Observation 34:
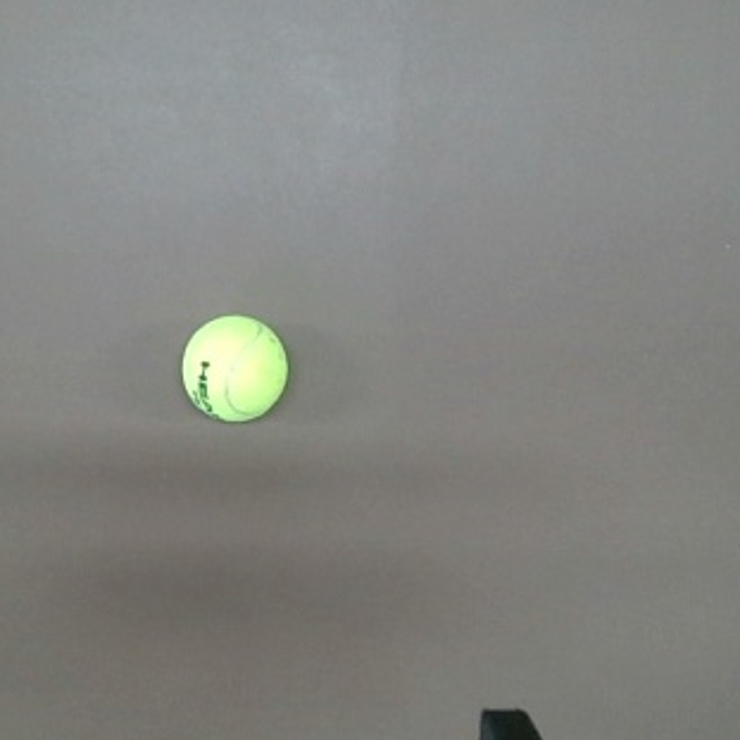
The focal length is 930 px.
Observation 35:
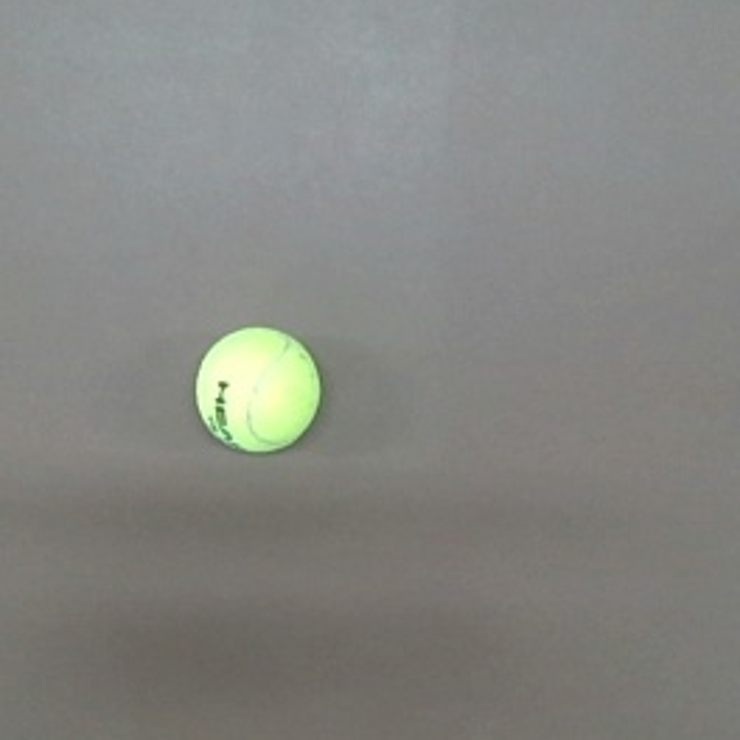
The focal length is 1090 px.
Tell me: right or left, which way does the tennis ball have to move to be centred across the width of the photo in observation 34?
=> Right.
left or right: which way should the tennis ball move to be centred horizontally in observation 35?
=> Right.
